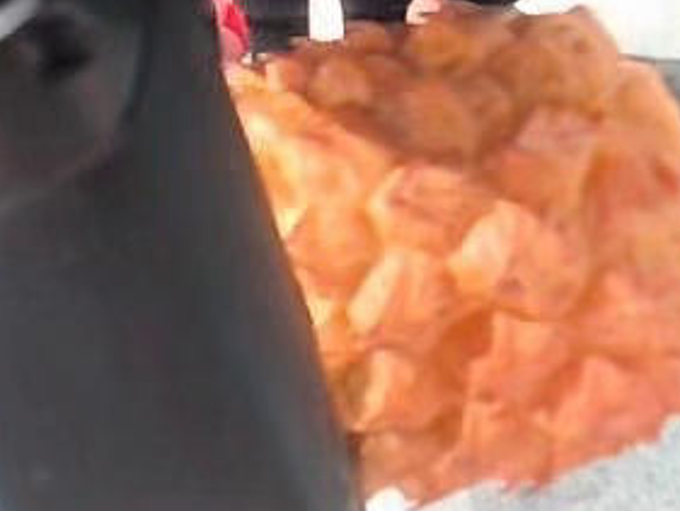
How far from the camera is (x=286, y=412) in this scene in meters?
0.070

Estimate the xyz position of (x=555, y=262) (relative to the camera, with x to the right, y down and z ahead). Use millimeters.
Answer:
(29, 1, 100)

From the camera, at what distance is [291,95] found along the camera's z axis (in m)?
0.102

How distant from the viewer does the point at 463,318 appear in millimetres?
98

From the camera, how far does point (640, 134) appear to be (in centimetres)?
10.8

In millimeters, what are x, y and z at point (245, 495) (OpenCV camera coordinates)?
(-9, 22, 71)

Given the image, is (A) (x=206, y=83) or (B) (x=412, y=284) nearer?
(A) (x=206, y=83)

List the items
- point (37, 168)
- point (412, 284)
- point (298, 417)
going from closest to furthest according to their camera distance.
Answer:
point (37, 168) → point (298, 417) → point (412, 284)

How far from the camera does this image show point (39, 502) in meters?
0.062

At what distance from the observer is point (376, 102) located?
0.102m

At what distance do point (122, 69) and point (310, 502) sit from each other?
0.049m

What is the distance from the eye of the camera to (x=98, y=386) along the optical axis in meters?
0.057

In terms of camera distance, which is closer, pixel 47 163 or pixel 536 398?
pixel 47 163

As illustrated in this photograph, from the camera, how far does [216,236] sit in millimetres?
58

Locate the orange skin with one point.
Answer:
(499, 255)

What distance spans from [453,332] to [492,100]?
3.4cm
